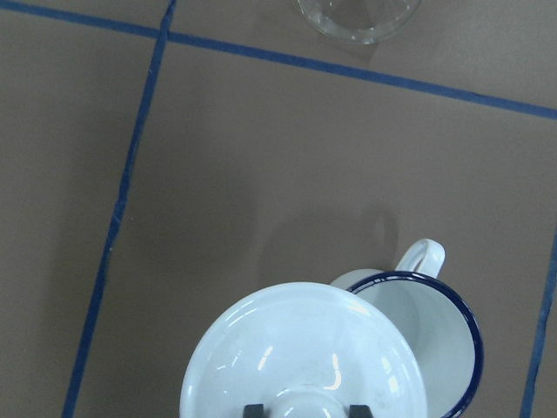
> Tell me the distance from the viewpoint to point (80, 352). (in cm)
about 35.4 cm
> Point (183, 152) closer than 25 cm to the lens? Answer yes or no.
no
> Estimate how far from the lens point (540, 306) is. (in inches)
about 14.2 in
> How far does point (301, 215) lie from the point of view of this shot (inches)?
about 14.4 in
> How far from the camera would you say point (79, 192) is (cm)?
about 36.6 cm
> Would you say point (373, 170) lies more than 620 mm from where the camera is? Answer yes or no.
no
